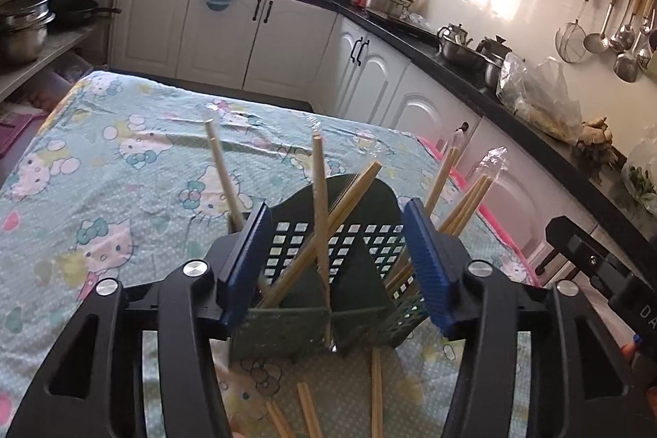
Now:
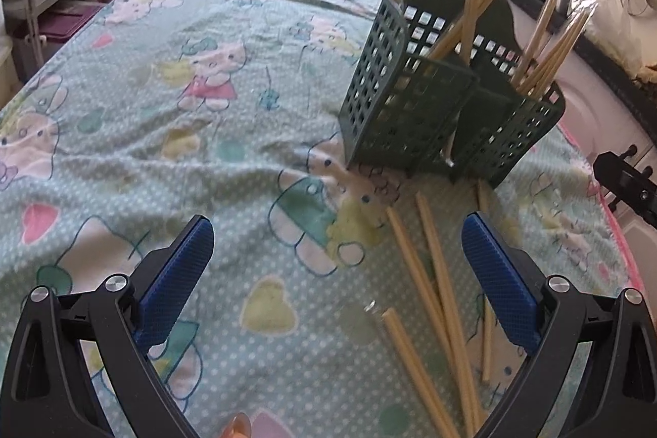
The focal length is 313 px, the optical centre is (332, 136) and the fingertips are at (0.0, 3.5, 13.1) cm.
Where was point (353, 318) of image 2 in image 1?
out of view
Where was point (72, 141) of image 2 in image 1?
[4, 338]
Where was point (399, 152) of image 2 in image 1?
[275, 350]
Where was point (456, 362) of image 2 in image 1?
out of view
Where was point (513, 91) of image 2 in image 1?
[384, 295]
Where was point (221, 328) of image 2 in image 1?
out of view
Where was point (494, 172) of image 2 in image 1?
[390, 338]
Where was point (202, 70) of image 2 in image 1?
[94, 265]
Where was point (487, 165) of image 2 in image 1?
[381, 335]
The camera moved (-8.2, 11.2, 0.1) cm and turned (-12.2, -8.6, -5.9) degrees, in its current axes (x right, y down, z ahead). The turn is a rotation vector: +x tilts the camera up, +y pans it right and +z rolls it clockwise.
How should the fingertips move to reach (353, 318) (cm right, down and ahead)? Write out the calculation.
In image 1: out of view, so can't triangulate
Estimated depth ≈ 15.9 cm
Right of the camera ≈ 1.2 cm
Down from the camera ≈ 10.6 cm
Offset = (right, down, depth) - fingertips = (1.2, 10.6, 15.9) - (0.0, 3.5, 13.1) = (1.2, 7.1, 2.8) cm
Would the fingertips close on that exact spot? no
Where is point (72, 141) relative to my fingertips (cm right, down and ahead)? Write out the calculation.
In image 1: (4, 338)
Lens distortion: too large to triangulate
Estimated depth ≈ 16.8 cm
Right of the camera ≈ -19.0 cm
Down from the camera ≈ 0.4 cm
Offset = (right, down, depth) - fingertips = (-19.0, 0.4, 16.8) - (0.0, 3.5, 13.1) = (-19.0, -3.1, 3.7) cm
Would the fingertips close on that exact spot? no
